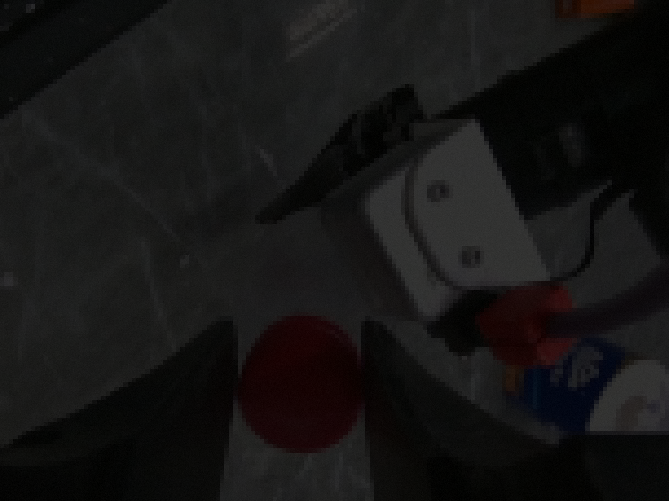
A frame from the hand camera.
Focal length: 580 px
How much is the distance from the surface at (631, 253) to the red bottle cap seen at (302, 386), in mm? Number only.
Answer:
570
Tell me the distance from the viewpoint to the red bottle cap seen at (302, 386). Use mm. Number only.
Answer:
142
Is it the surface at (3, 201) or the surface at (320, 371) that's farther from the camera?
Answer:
surface at (3, 201)
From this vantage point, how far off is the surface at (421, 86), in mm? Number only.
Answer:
437
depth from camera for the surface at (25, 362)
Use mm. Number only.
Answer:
354
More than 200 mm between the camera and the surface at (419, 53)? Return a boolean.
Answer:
true
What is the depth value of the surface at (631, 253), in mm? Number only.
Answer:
615
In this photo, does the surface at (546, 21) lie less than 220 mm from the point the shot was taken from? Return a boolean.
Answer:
false
